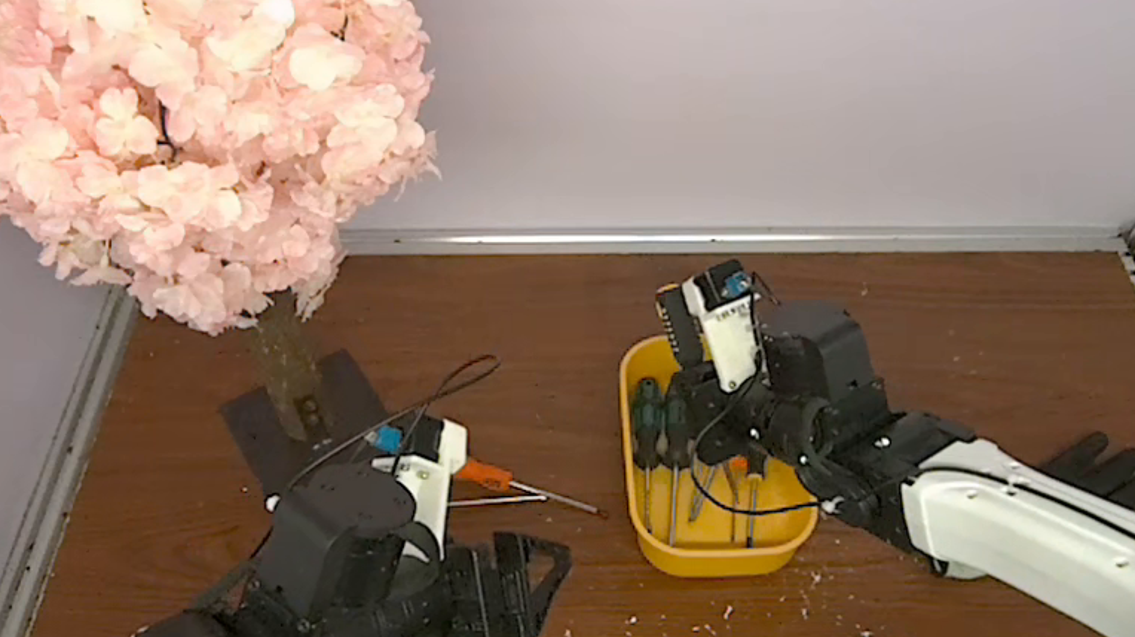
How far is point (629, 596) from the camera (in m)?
0.962
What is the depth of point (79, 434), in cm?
111.5
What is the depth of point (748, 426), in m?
0.777
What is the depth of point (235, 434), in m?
1.071
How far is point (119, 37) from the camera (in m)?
0.576
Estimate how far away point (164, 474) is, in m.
1.054
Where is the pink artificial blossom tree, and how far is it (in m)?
(165, 48), 0.591 m
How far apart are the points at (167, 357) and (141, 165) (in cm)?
59.1
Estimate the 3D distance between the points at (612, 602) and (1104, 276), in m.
0.697
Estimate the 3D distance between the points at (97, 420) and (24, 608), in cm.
20.6
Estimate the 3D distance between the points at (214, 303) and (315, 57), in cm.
24.4
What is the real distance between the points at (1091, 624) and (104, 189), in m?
0.589
